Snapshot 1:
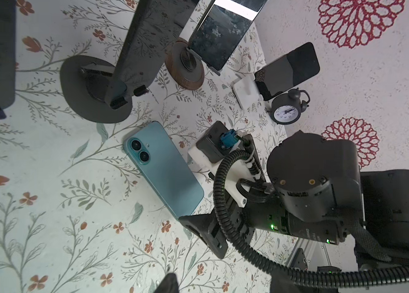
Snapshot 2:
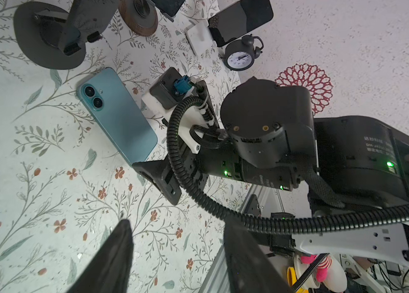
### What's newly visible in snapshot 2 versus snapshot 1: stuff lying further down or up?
down

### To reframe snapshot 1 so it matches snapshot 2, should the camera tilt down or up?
down

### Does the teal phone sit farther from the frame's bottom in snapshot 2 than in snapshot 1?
yes

